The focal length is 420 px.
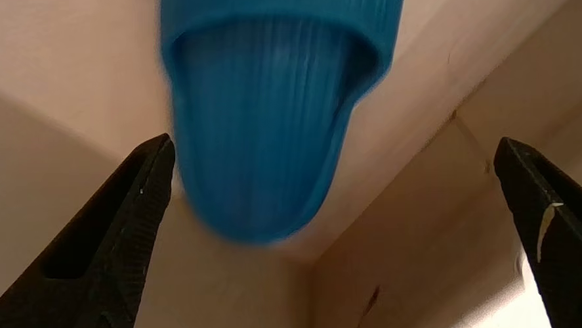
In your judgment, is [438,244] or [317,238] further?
[317,238]

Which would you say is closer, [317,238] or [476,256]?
[476,256]

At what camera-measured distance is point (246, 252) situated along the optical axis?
259mm

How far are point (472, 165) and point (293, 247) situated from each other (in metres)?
0.124

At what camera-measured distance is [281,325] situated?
0.232 metres

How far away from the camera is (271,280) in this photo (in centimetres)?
25.2

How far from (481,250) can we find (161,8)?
0.546 feet

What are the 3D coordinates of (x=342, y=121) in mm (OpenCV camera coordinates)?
(25, -21, 205)

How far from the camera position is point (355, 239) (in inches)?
9.19

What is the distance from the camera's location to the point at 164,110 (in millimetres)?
222

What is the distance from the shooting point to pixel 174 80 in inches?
7.81

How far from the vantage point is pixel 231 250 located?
0.836 ft

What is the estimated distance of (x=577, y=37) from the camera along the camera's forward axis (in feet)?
0.535

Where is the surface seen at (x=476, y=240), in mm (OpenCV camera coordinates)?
(68, 28, 153)

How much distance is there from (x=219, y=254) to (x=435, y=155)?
0.133 meters

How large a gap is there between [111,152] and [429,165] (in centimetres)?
16.8

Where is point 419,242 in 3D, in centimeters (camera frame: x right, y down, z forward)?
(5.6, 3.4, 18.2)

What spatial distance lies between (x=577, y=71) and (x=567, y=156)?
1.55 inches

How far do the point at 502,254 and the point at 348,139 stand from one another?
0.100 m

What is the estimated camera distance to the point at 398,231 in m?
0.201
